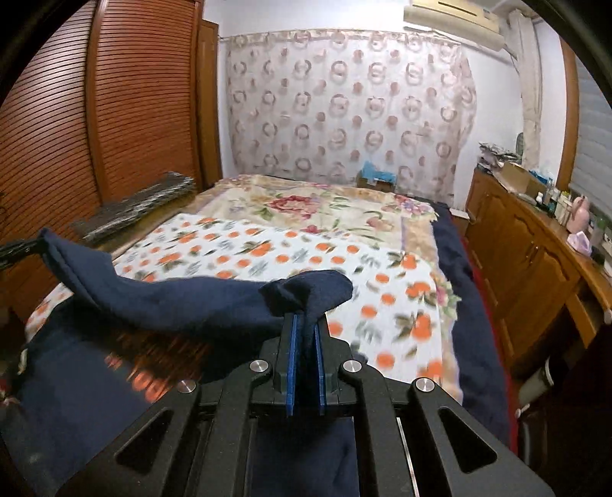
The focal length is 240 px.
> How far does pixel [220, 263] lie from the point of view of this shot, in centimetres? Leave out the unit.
28.4
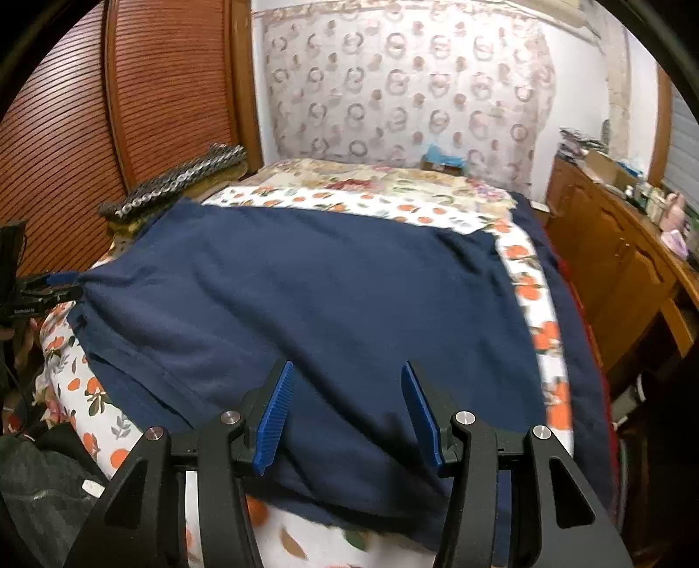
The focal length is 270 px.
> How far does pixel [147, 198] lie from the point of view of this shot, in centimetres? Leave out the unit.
32.6
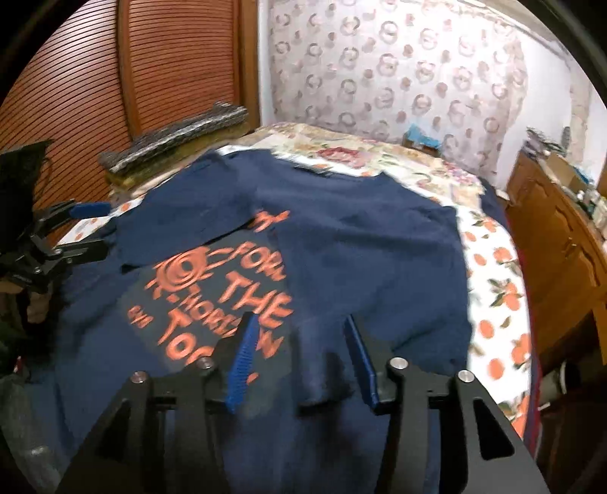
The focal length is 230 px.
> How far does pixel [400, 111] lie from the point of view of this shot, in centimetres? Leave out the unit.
151.1
